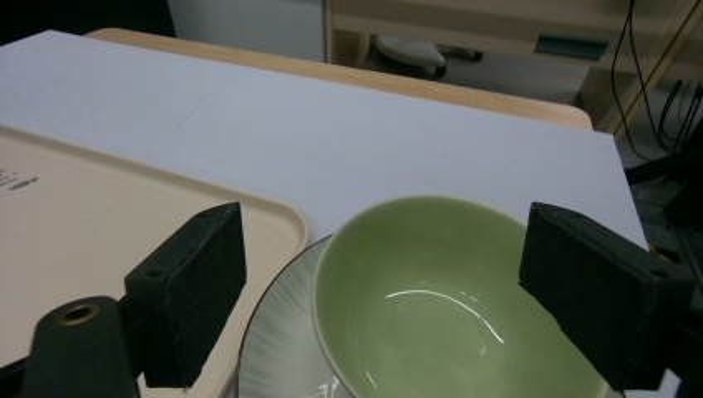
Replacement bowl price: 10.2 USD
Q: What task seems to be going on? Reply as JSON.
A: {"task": "picking up or placing a bowl"}
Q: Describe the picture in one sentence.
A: A gripper's two black fingers are around a green bowl on a plate, next to a beige tray on a white table.
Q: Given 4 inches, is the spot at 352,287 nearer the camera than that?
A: nope
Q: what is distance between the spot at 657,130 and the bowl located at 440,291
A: about 55.8 inches
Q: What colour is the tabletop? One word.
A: White
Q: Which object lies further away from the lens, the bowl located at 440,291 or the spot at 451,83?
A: the spot at 451,83
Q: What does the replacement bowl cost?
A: 10.2 USD
